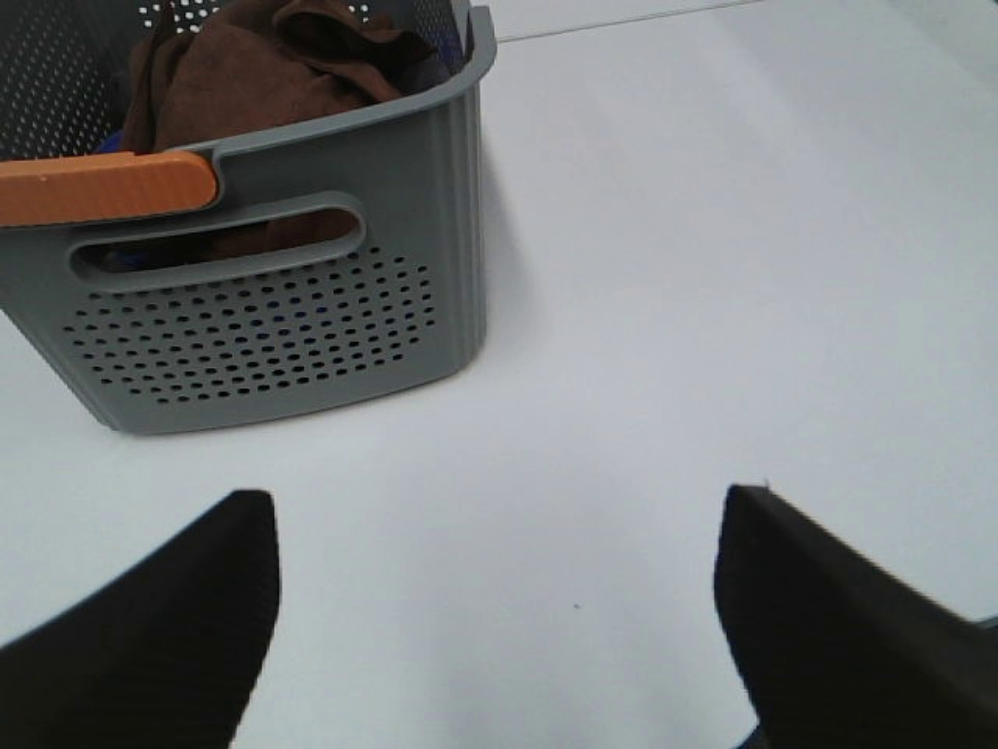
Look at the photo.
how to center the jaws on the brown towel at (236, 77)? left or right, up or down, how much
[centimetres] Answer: left by 14 and up by 6
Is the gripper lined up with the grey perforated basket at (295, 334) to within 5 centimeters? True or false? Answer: false
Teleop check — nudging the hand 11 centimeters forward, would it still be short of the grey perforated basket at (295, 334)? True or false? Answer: true
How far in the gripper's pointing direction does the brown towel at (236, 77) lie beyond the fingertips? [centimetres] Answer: 35
